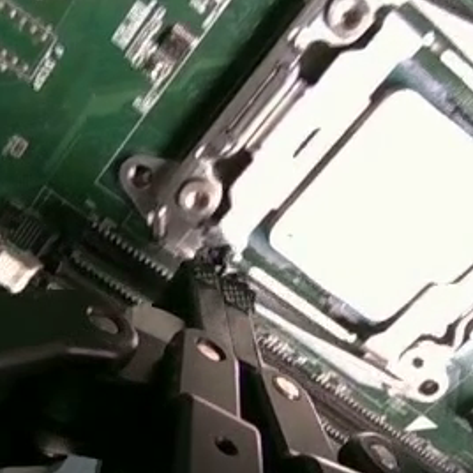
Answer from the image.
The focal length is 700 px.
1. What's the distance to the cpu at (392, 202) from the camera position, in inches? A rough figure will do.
6in
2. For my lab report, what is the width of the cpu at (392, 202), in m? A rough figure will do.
0.04m
